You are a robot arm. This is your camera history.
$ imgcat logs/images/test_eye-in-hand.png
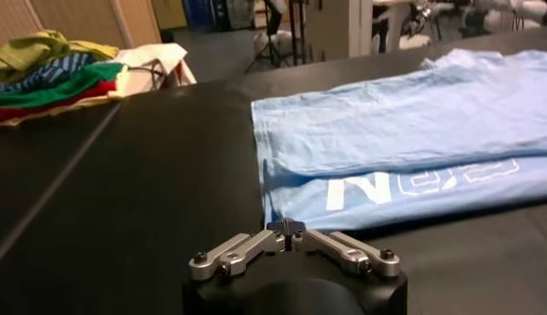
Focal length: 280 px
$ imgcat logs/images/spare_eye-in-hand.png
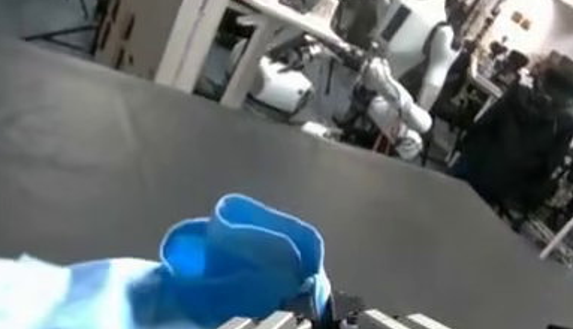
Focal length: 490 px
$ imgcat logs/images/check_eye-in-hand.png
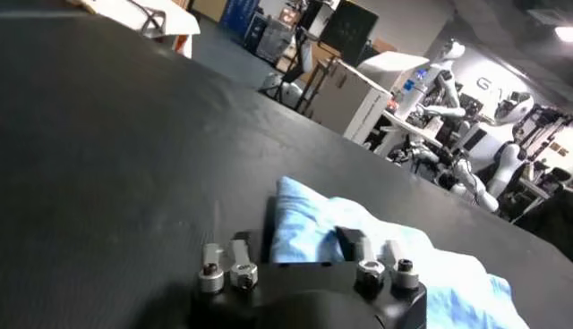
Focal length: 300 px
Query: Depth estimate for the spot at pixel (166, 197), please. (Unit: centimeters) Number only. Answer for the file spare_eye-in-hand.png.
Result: 41.7
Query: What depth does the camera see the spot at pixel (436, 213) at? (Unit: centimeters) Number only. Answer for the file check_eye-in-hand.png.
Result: 50.9
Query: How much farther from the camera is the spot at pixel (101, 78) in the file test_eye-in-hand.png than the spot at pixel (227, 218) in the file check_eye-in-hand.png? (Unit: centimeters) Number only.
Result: 34.8
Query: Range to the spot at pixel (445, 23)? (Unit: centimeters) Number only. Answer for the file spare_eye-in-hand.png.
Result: 201.7
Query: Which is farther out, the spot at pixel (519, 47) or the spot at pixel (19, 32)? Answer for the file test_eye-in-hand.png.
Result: spot at pixel (19, 32)
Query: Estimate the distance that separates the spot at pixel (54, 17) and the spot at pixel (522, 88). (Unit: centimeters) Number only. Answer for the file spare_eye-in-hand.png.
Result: 265.9
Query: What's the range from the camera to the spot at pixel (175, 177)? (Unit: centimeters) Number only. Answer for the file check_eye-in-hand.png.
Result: 24.6
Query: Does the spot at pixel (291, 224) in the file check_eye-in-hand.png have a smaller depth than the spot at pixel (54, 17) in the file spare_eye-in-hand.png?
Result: yes
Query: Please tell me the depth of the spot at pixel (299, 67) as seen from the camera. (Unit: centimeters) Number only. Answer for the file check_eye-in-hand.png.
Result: 354.9
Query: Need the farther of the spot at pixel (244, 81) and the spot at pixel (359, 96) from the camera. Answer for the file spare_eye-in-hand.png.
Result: spot at pixel (359, 96)
